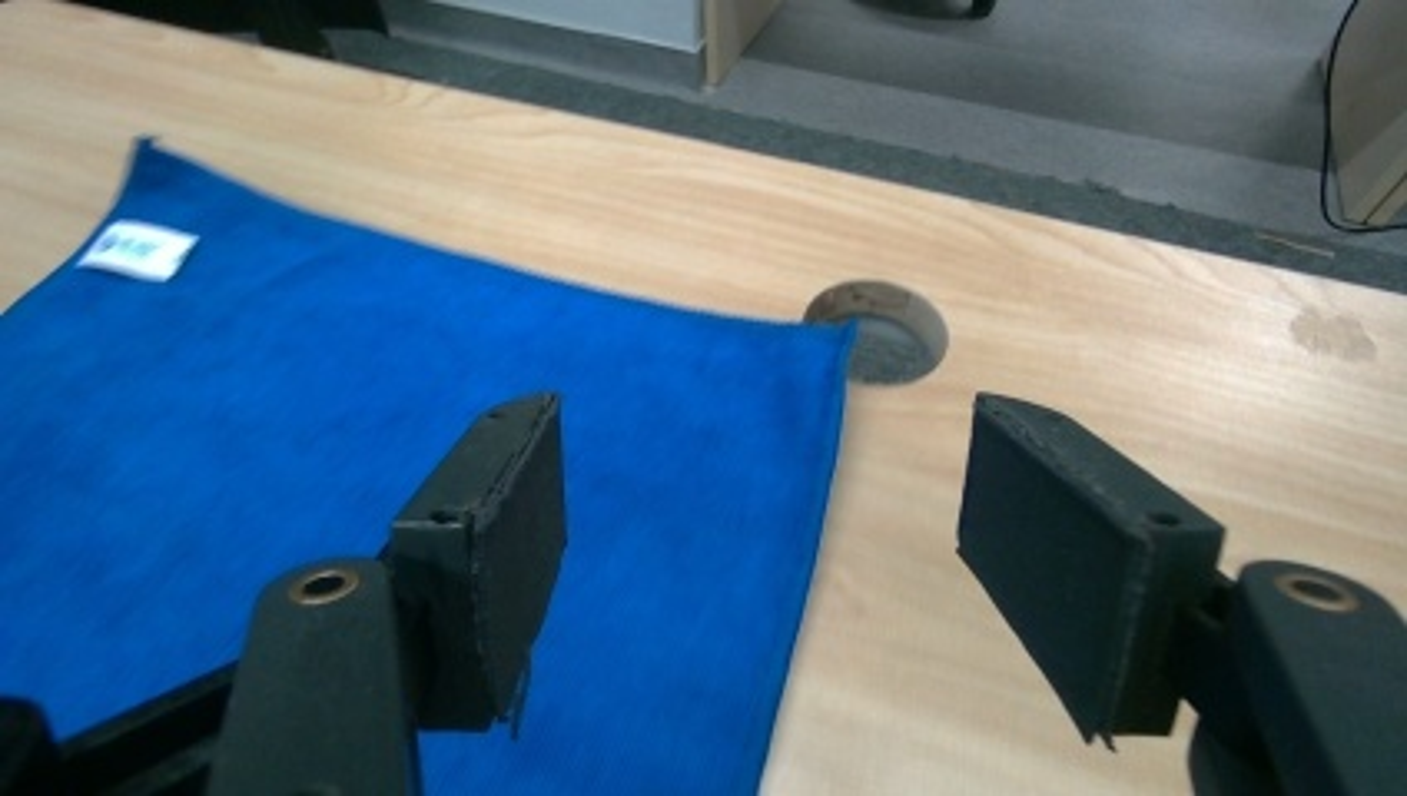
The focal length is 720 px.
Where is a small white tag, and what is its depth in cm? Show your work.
Location: (137, 250)
Opposite edges: (99, 242), (183, 259)
Size in the image = √((183 − 99)² + (259 − 242)²) = 86 px
Real size ≈ 3.4 cm
Distance from the camera = focal length × real size / size in the image = 720 × 3.4 / 86 = 28.5 cm
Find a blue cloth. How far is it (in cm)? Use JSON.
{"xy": [240, 402], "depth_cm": 23.5}
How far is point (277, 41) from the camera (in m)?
1.39
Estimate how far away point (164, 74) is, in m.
0.37
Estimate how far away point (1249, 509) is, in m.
0.20
